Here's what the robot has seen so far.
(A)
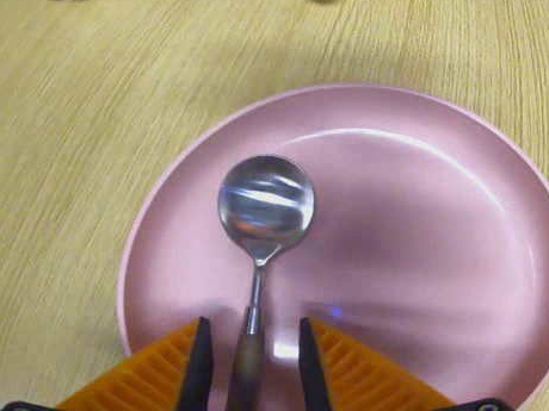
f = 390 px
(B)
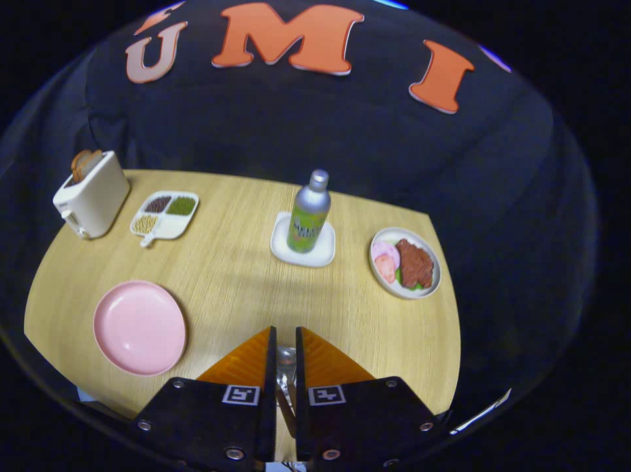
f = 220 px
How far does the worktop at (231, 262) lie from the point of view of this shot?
~0.393m
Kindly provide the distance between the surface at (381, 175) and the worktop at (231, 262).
~0.506m
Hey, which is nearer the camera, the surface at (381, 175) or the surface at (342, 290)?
the surface at (342, 290)
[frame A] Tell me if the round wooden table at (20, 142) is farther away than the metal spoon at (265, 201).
yes
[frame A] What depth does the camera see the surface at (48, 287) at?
~0.198m
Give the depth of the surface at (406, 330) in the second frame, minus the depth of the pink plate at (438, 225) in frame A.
0.184m
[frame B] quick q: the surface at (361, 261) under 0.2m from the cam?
no
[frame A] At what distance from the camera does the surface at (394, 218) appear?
~0.186m
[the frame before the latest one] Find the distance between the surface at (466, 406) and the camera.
~0.075m
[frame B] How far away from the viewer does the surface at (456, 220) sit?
~0.675m
